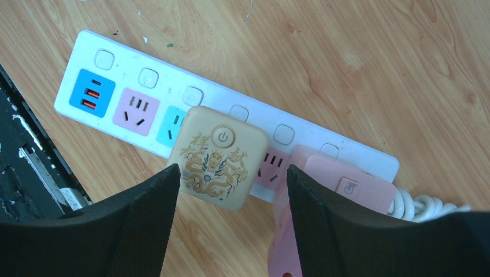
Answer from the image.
The beige plug at pixel (218, 157) narrower than 4 centimetres?
No
In the picture, would the beige plug at pixel (218, 157) be moved right or left to get to the pink plug at pixel (341, 182)?
right
